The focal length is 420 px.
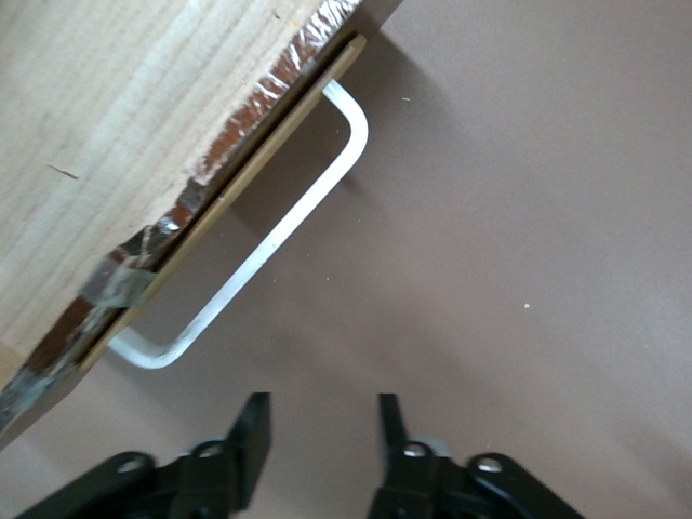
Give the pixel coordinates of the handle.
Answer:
(253, 253)

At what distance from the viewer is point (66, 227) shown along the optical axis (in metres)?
0.23

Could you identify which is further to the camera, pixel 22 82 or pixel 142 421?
pixel 142 421

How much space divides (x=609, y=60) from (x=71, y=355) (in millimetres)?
373

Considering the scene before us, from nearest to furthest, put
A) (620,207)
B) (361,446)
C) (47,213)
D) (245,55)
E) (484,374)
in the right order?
(245,55) → (47,213) → (620,207) → (484,374) → (361,446)

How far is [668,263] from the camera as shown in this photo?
0.32 metres

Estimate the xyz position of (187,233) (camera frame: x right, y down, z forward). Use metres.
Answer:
(-0.068, -0.013, 0.177)

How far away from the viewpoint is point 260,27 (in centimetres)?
19.6

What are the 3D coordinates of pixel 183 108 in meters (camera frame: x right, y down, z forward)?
(-0.083, -0.077, 0.207)

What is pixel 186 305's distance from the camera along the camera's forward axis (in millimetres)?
356

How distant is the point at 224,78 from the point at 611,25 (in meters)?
0.27

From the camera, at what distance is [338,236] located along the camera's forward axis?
13.18 inches

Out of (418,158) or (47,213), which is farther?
(418,158)

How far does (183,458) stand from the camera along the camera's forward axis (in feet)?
0.38

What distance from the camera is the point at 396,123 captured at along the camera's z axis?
31.3cm

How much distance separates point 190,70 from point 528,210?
250mm

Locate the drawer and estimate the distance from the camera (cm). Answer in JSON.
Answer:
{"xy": [141, 141], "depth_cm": 21.2}

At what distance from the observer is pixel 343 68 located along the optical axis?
177mm

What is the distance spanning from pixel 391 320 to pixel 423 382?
0.203 ft
